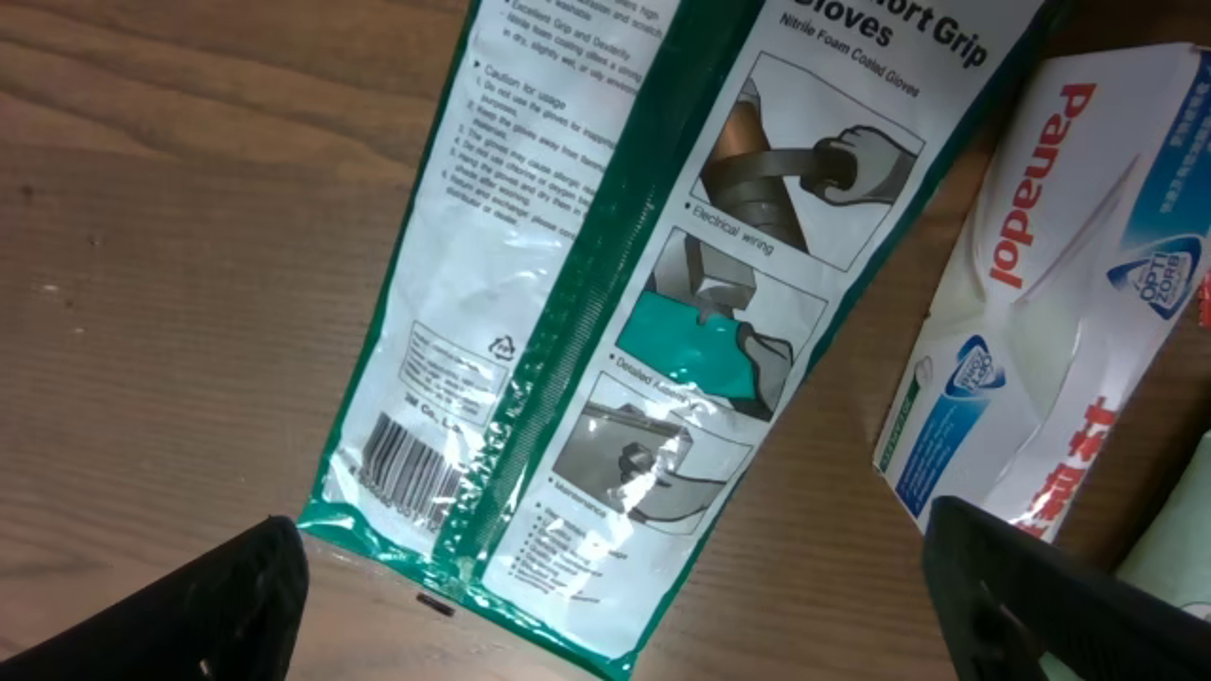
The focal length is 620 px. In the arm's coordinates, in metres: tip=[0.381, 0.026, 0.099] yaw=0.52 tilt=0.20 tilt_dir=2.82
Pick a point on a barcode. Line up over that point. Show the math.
Barcode: pixel (409, 475)
Going straight down, the gripper lands at: (642, 374)
Offset right in the picture ≈ -0.079 m
Offset up in the picture ≈ -0.043 m
Picture right, in the arm's axes = (cos(yaw), sin(yaw)) = (cos(0.52), sin(0.52)) = (0.868, 0.497)
Picture up, in the arm's axes = (-sin(yaw), cos(yaw)) = (-0.497, 0.868)
Move = offset right × picture right + offset up × picture up = -0.079 × (0.868, 0.497) + (-0.043) × (-0.497, 0.868) = (-0.047, -0.077) m
Goal = tip + move = (0.381, 0.026) + (-0.047, -0.077) = (0.334, -0.051) m
Distance to move = √((-0.047)² + (-0.077)²) = 0.090 m
Lined up before moving (within 0.02 m)? 0.090 ≥ 0.02, so no
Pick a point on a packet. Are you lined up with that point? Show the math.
Packet: pixel (615, 301)
Going straight down, the gripper lands at: (642, 374)
Offset right in the picture ≈ -0.008 m
Offset up in the picture ≈ 0.021 m
Picture right, in the arm's axes = (cos(yaw), sin(yaw)) = (cos(0.52), sin(0.52)) = (0.868, 0.497)
Picture up, in the arm's axes = (-sin(yaw), cos(yaw)) = (-0.497, 0.868)
Move = offset right × picture right + offset up × picture up = -0.008 × (0.868, 0.497) + 0.021 × (-0.497, 0.868) = (-0.017, 0.014) m
Goal = tip + move = (0.381, 0.026) + (-0.017, 0.014) = (0.364, 0.040) m
Distance to move = √((-0.017)² + 0.014²) = 0.022 m
Lined up (within 0.02 m)? 0.022 ≥ 0.02, so no
